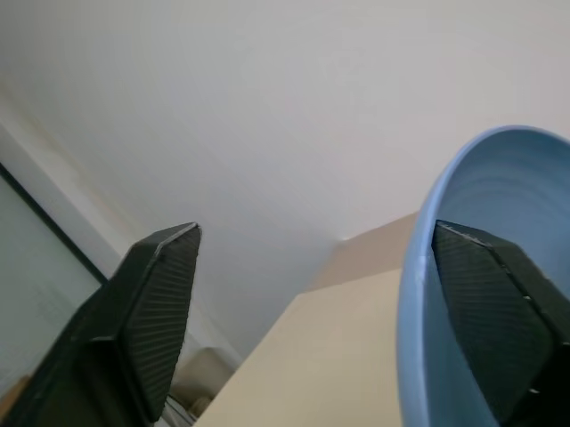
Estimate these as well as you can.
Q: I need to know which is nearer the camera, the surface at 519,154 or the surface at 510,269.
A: It looks like the surface at 510,269 is nearer.
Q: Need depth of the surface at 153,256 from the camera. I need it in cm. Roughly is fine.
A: Approximately 7 centimetres.
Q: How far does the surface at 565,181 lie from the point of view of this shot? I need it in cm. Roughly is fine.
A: Roughly 15 centimetres from the viewpoint.
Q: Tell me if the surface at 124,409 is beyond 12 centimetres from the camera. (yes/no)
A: no
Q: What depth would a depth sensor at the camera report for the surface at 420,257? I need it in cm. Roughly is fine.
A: I'd estimate 9 centimetres.
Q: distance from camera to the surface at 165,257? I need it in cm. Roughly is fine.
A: Close to 7 centimetres.
